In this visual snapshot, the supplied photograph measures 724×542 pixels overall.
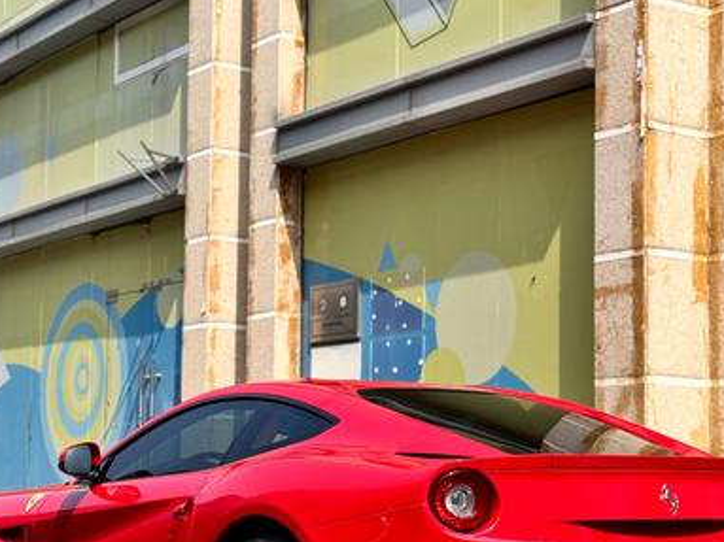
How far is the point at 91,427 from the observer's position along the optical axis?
1615 centimetres

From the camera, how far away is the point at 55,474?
16.7 m

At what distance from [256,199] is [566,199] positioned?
362cm

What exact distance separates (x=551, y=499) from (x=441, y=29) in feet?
25.2

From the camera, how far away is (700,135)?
32.3 ft

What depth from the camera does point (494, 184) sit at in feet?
37.9

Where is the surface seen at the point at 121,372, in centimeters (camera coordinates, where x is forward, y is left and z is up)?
(1578, 235, -100)

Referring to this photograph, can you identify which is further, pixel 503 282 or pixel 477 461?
pixel 503 282

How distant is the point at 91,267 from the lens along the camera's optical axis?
16718 millimetres

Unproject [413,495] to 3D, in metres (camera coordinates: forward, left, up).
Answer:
(4.93, -0.16, -0.69)

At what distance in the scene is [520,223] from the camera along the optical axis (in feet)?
36.9

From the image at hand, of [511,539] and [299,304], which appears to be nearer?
[511,539]

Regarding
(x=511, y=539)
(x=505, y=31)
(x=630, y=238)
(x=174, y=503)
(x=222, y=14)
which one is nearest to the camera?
(x=511, y=539)

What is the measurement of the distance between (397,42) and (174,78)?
339cm

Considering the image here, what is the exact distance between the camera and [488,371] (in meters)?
11.3

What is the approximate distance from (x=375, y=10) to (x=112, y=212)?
4.01m

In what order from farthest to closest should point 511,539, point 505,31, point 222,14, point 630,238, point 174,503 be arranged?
point 222,14 → point 505,31 → point 630,238 → point 174,503 → point 511,539

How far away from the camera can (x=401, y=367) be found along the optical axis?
12.2 metres

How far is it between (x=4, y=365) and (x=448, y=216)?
7848 mm

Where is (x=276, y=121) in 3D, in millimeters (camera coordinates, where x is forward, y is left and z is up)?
(13503, 708, 1242)

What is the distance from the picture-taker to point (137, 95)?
633 inches

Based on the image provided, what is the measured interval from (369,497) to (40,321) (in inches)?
510
